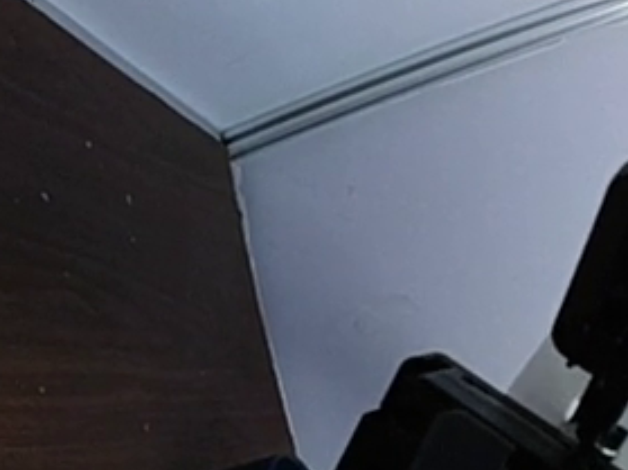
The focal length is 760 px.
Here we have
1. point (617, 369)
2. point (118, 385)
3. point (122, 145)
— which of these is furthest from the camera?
point (122, 145)

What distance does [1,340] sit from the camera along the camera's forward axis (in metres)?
0.414

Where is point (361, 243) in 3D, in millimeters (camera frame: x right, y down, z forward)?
(51, 10, 821)

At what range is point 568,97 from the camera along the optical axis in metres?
0.782

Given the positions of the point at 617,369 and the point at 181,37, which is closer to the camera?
the point at 617,369

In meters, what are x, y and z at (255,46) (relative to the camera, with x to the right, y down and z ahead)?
(-0.061, -0.187, 0.743)

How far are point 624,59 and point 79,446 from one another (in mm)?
668

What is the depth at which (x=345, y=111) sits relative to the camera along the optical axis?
0.859 m

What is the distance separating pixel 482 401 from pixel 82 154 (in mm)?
449

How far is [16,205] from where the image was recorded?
47.0cm

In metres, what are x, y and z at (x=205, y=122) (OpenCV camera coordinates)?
(-0.124, -0.126, 0.854)

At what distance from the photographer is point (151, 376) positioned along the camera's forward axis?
0.551 metres

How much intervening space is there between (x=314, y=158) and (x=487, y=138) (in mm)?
198

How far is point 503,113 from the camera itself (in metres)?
0.805

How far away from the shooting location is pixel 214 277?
714mm

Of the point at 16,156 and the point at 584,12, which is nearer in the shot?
the point at 16,156

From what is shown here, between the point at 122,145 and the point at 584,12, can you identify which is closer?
the point at 122,145

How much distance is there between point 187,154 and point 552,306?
0.395 m

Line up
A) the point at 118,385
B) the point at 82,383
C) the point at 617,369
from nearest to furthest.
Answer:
the point at 617,369 → the point at 82,383 → the point at 118,385

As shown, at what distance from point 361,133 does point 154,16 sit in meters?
0.296

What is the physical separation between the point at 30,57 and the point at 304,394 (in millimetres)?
439

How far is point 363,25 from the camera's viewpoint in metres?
0.753

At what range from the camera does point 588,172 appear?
2.465ft
